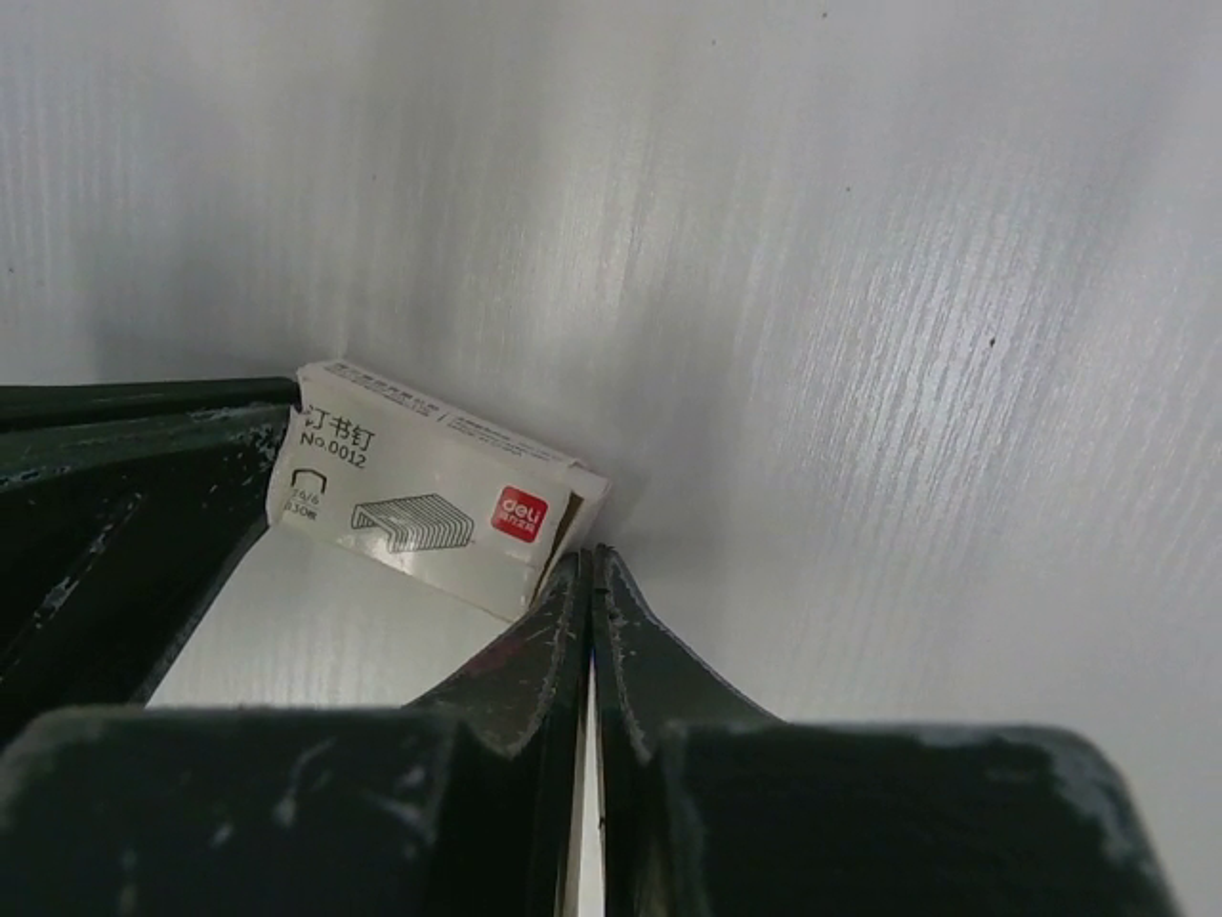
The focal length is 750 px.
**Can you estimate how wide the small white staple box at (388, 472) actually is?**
1.2 inches

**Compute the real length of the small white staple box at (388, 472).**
2.2 inches

